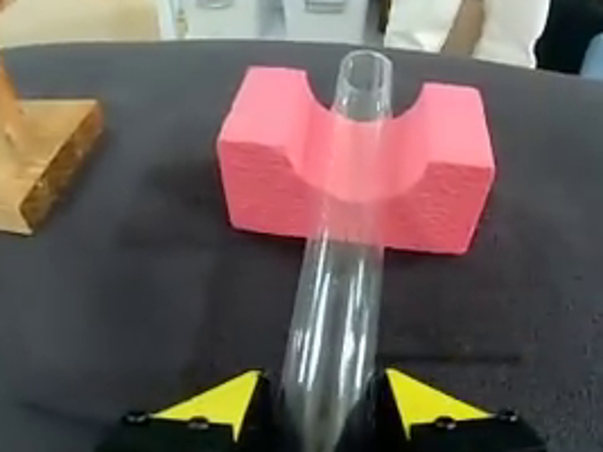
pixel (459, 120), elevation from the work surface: 3.9 cm
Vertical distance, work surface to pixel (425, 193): 2.5 cm
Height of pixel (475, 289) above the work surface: 0.0 cm
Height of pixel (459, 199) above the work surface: 2.5 cm
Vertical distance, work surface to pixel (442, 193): 2.6 cm
